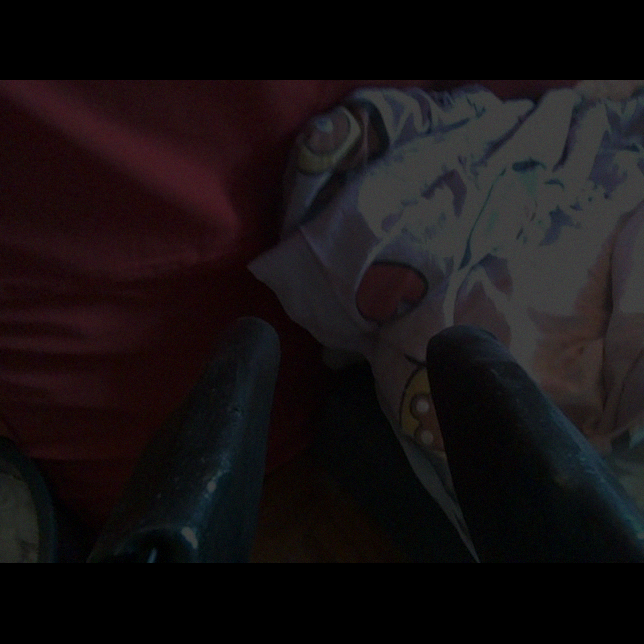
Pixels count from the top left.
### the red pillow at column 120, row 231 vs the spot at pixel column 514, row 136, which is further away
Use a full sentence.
From the camera's viewpoint, the farther of the red pillow at column 120, row 231 and the spot at pixel column 514, row 136 is the spot at pixel column 514, row 136.

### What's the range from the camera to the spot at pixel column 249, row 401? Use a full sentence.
The spot at pixel column 249, row 401 sits 6.8 centimetres from the camera.

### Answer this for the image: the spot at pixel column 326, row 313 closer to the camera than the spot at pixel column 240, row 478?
No

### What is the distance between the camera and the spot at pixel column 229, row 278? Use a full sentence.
Relative to the camera, the spot at pixel column 229, row 278 sits at a depth of 31.0 centimetres.

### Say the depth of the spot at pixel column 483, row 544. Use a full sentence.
The spot at pixel column 483, row 544 sits 7.3 centimetres from the camera.

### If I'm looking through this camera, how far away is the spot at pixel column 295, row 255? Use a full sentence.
Along the camera's viewing axis, the spot at pixel column 295, row 255 is 29.8 centimetres out.

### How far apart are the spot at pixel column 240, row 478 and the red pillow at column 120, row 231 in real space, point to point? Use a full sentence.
The 3D distance between the spot at pixel column 240, row 478 and the red pillow at column 120, row 231 comes to 19.7 centimetres.

